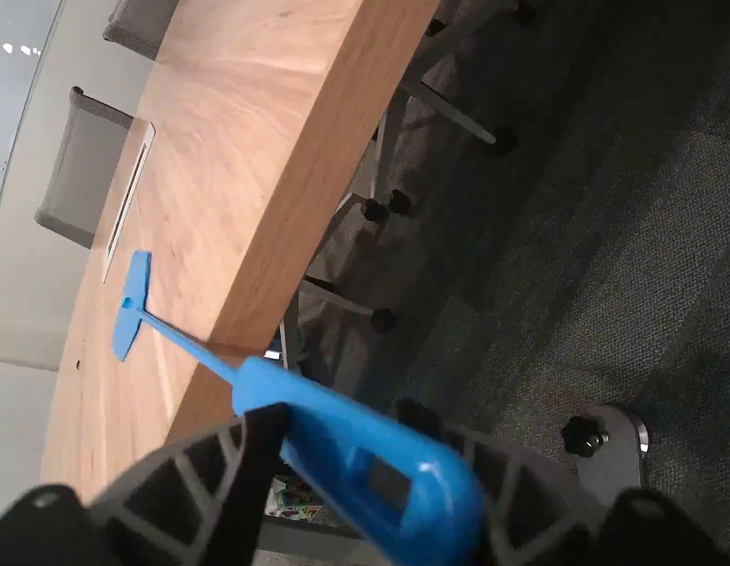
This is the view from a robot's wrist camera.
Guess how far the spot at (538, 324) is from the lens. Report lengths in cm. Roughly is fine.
93 centimeters.
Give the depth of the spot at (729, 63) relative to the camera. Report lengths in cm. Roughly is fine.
73 centimeters.
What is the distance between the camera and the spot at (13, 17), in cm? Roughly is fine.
212 centimeters.
